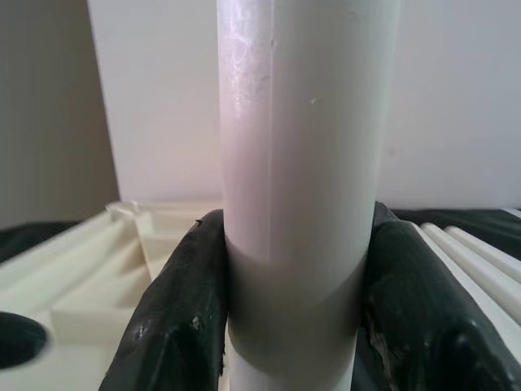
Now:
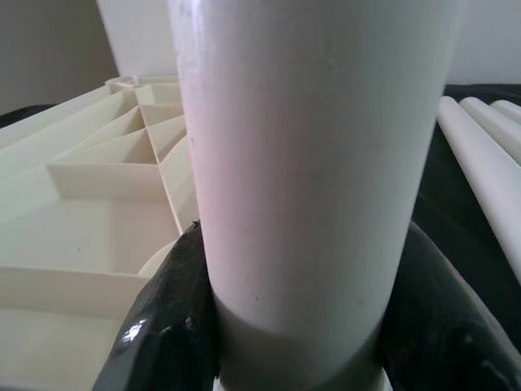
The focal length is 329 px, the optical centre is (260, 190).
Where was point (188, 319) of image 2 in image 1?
on the gripper
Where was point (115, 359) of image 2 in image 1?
on the gripper
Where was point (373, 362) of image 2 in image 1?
on the gripper
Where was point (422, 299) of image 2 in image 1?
on the gripper
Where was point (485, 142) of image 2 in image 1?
hidden
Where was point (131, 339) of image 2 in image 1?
on the gripper
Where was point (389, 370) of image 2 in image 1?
on the gripper
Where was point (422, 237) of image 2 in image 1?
on the gripper
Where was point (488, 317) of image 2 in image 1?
on the gripper
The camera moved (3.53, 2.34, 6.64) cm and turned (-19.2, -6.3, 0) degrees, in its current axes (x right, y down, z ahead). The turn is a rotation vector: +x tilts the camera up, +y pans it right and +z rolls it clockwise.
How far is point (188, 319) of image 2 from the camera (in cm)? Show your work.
In image 1: it moves with the camera, so can't triangulate
Depth by eye ≈ 5.6 cm
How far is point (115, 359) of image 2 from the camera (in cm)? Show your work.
In image 1: it moves with the camera, so can't triangulate
Depth by eye ≈ 5.6 cm
